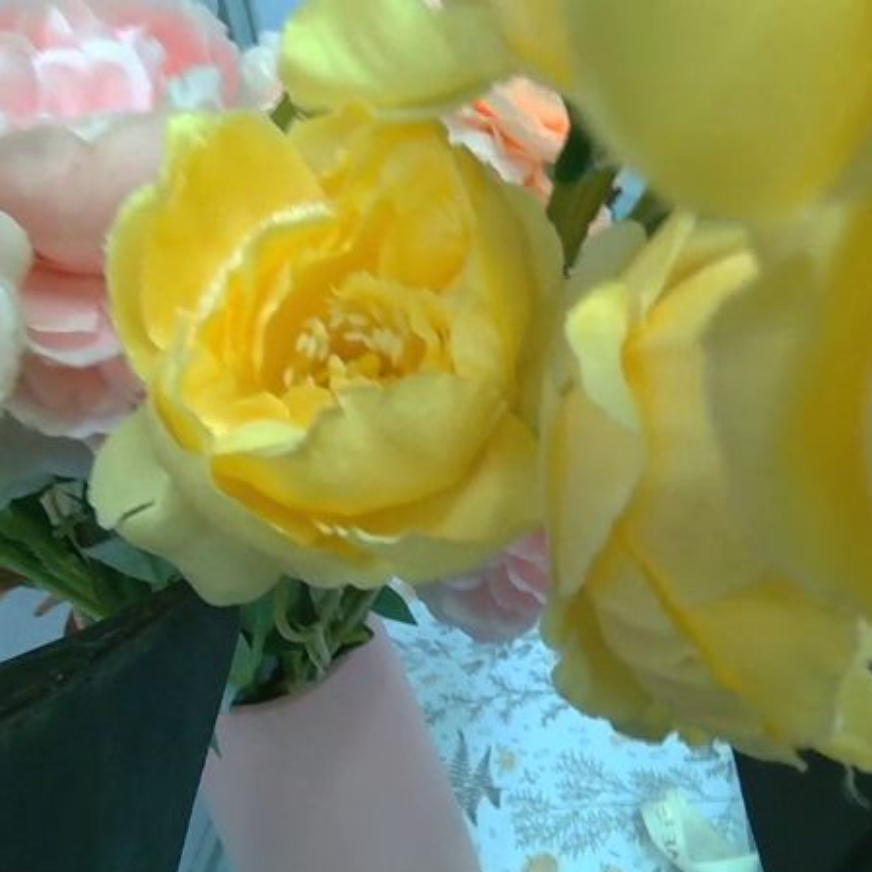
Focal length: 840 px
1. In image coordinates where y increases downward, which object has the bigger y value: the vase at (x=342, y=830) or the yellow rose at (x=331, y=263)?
The vase
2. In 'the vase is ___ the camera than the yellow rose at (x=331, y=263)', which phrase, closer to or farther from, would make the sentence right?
Farther from
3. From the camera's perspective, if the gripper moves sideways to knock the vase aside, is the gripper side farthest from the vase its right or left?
Right
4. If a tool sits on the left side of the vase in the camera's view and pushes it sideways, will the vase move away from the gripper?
No
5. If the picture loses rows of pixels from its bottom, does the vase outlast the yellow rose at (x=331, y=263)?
No
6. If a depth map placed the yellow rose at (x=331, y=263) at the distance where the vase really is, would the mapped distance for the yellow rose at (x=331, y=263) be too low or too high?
Too high
